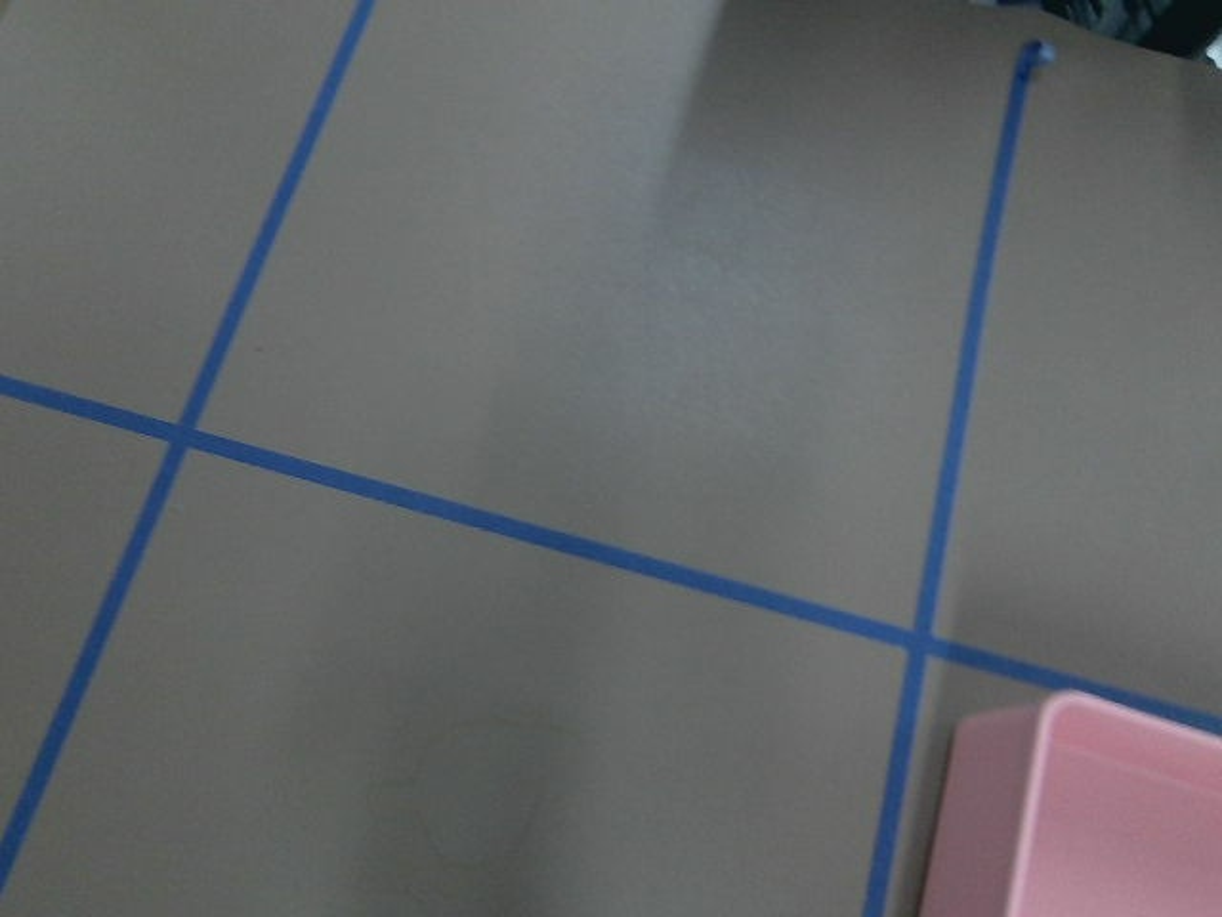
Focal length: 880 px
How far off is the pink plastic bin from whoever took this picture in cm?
43.7

